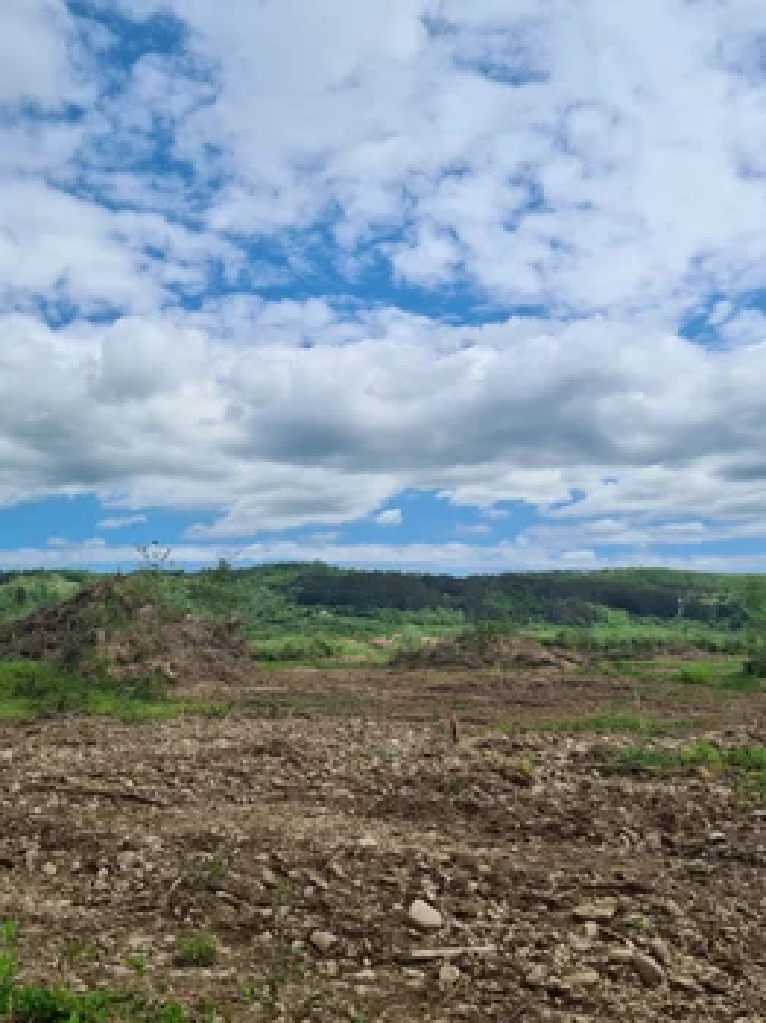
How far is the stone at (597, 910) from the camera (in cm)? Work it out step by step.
Edges: (571, 914), (618, 908)
Real size ≈ 30.5 cm
Size in the image = sqrt((618 - 571)^2 + (914 - 908)^2) = 47 px
Focal length ≈ 930 px
Depth = focal length * real size / size in the image = 930 * 30.5 / 47 = 603.5 cm
